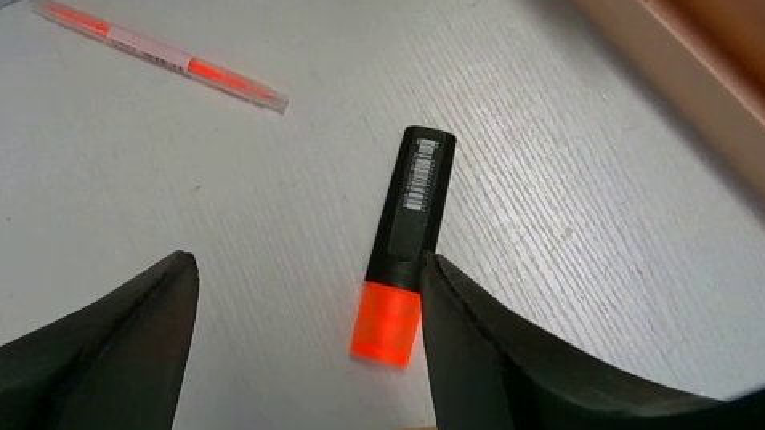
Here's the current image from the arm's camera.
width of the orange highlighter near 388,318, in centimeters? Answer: The orange highlighter near 388,318 has a width of 2.5 centimeters.
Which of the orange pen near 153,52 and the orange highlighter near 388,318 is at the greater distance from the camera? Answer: Looking at the orange pen near 153,52 and the orange highlighter near 388,318, the one further back is the orange pen.
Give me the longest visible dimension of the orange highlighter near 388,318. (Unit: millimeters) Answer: The maximum extent of the orange highlighter near 388,318 is roughly 104 millimeters.
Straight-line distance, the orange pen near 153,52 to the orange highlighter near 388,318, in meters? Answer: The real-world distance between the orange pen near 153,52 and the orange highlighter near 388,318 is approximately 0.177 meters.
